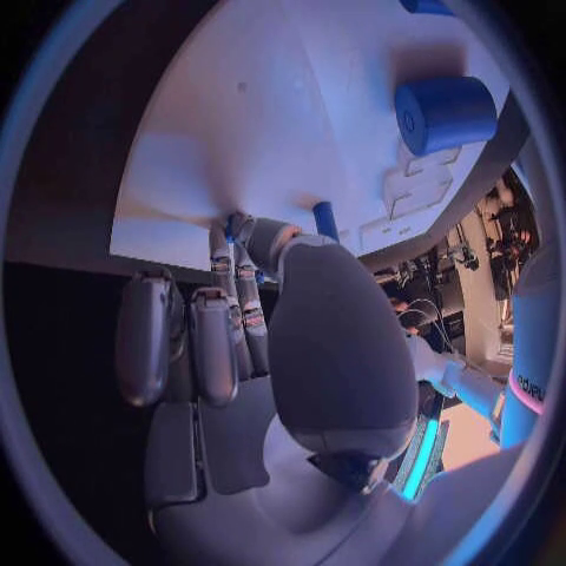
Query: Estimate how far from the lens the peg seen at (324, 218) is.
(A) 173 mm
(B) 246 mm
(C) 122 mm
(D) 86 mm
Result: (C)
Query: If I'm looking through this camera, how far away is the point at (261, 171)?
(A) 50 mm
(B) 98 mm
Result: (B)
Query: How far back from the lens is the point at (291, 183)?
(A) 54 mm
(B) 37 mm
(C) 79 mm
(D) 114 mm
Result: (D)
